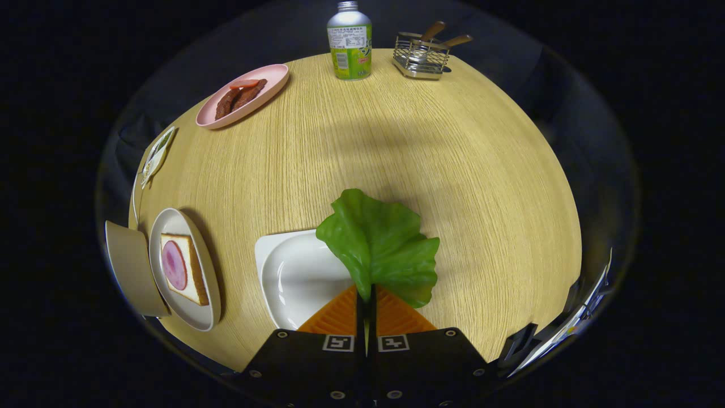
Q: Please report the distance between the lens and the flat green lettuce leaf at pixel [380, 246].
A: 14.2 centimeters
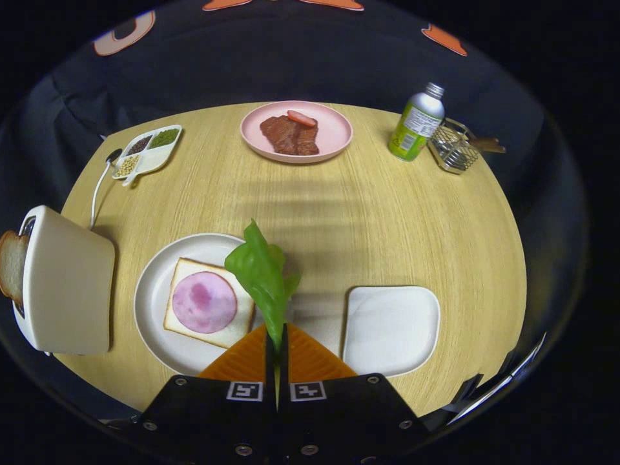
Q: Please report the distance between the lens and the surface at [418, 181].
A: 35.4 centimeters
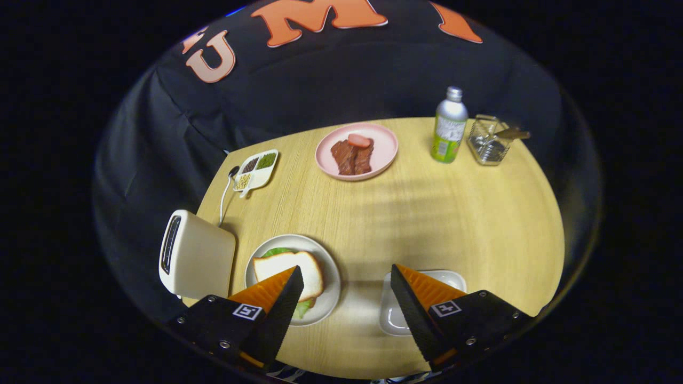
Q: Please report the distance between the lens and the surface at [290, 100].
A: 55.0 centimeters
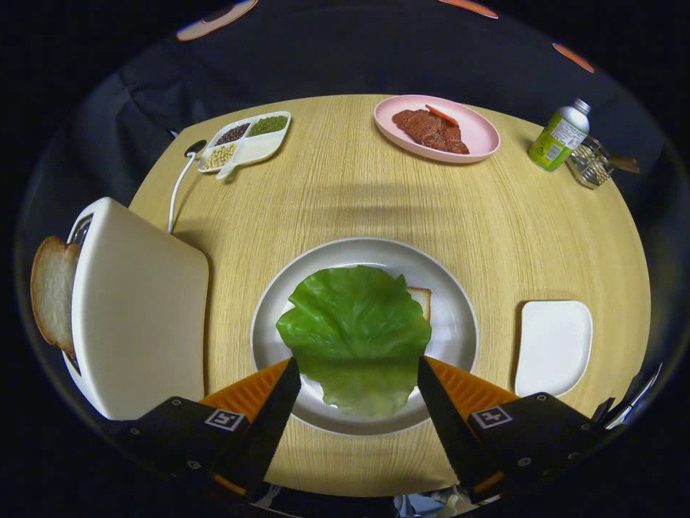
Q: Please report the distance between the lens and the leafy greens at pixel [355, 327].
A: 19.6 centimeters
